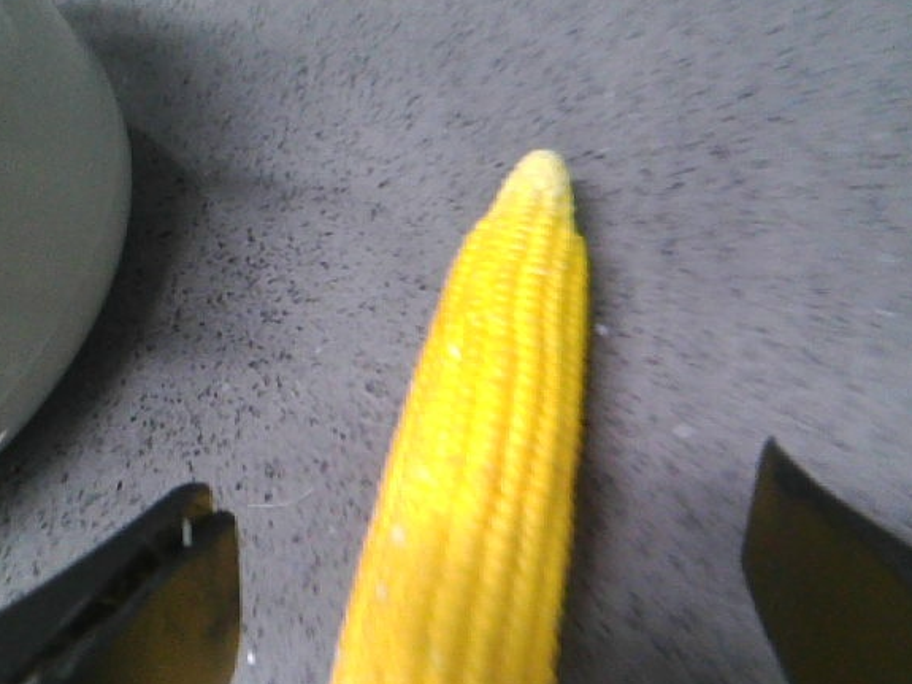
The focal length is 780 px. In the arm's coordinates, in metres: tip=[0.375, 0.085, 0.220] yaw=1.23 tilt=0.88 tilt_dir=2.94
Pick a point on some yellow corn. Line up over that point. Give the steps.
Yellow corn: pixel (449, 627)
Spot straight below the gripper: (544, 612)
Gap right in the image ≈ -0.021 m
Gap up in the image ≈ -0.003 m
Image right, in the arm's axes = (cos(yaw), sin(yaw)) = (cos(1.23), sin(1.23)) = (0.334, 0.942)
Image up, in the arm's axes = (-sin(yaw), cos(yaw)) = (-0.942, 0.334)
Move = gap right × image right + gap up × image up = -0.021 × (0.334, 0.942) + (-0.003) × (-0.942, 0.334) = (-0.004, -0.021) m
Goal = tip + move = (0.375, 0.085) + (-0.004, -0.021) = (0.371, 0.064) m
Distance to move = √((-0.004)² + (-0.021)²) = 0.021 m
Lined up before the move (within 0.02 m)? 0.021 ≥ 0.02, so no
